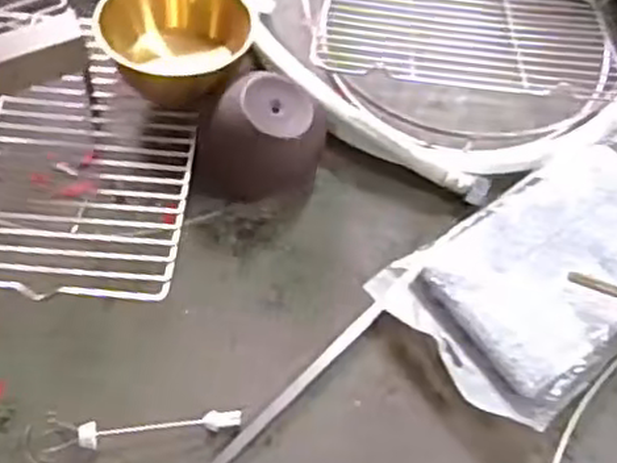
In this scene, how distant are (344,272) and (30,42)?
28.8cm

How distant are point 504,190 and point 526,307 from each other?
0.319ft

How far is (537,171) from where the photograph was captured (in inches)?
25.45

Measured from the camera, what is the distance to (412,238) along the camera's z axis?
651mm

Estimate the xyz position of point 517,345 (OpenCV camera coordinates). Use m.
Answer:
(0.150, 0.082, 0.596)

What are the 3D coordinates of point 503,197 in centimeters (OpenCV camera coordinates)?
(15.2, -2.7, 64.3)

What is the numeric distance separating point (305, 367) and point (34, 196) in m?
0.26

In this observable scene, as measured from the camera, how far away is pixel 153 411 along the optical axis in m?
0.58

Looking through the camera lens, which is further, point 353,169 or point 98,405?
point 353,169

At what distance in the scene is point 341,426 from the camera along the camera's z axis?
1.914ft

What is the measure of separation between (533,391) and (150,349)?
0.27 metres

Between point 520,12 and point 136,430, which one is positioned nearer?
point 136,430

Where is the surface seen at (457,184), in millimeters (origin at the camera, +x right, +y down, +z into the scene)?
(117, -37, 647)

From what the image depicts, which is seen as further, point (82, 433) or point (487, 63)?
point (487, 63)

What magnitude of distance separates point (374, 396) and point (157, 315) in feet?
0.56

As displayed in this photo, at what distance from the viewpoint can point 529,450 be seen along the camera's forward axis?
578 millimetres

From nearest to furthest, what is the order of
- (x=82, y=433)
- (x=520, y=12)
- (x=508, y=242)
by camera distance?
(x=82, y=433) → (x=508, y=242) → (x=520, y=12)

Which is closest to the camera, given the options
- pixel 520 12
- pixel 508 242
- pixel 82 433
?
pixel 82 433

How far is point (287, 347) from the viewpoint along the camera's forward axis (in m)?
0.60

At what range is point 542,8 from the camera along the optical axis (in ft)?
2.42

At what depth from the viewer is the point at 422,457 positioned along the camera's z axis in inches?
22.73

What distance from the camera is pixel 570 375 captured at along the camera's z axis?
0.59 metres

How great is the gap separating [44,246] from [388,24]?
0.35 metres
